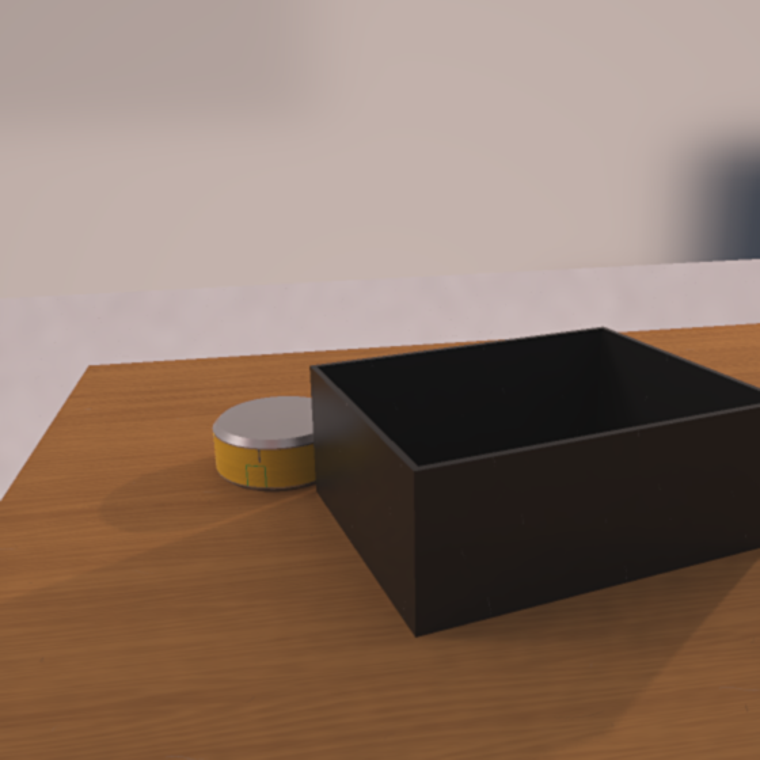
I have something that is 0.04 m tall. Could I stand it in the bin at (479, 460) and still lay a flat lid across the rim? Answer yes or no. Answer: Yes.
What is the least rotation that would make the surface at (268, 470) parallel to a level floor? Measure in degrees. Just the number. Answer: 90
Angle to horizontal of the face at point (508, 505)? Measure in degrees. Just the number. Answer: 90
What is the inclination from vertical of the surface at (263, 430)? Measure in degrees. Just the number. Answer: 90
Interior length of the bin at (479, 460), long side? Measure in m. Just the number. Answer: 0.20
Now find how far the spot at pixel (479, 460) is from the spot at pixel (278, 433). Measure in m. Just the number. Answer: 0.19
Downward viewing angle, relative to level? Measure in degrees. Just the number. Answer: 19
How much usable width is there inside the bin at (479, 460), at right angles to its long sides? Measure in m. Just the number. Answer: 0.15
